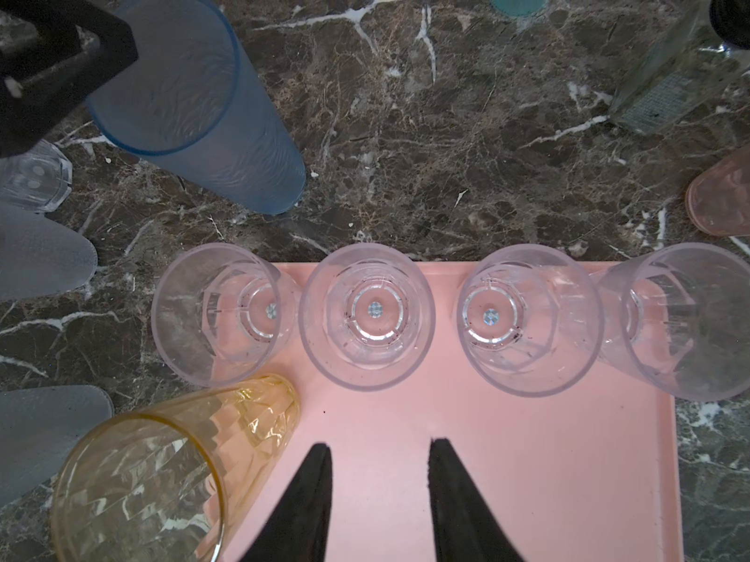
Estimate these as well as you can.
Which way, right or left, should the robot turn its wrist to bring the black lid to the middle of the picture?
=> Right
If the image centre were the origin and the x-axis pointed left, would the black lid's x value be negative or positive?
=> Negative
